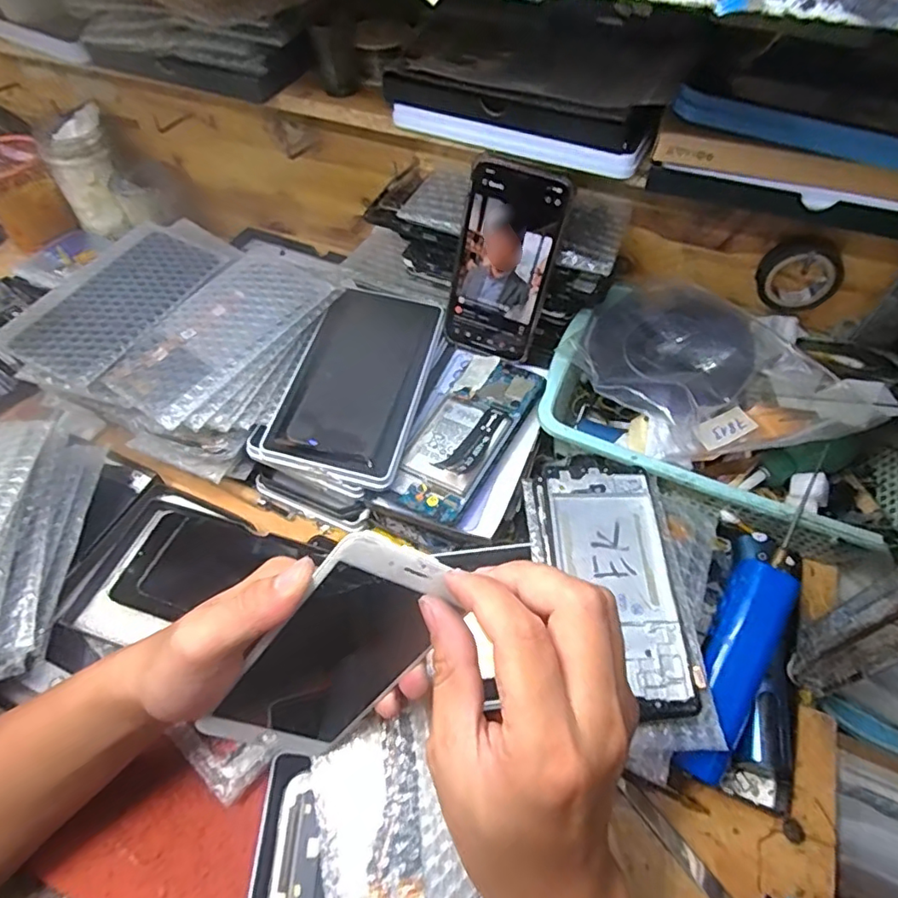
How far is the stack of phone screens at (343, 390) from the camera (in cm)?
46.1
